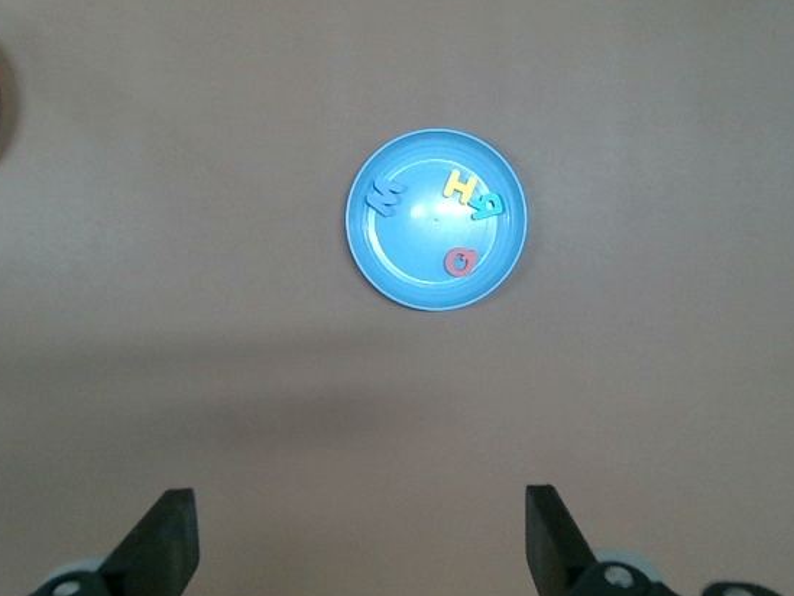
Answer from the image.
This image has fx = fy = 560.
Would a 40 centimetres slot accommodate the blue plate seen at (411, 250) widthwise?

yes

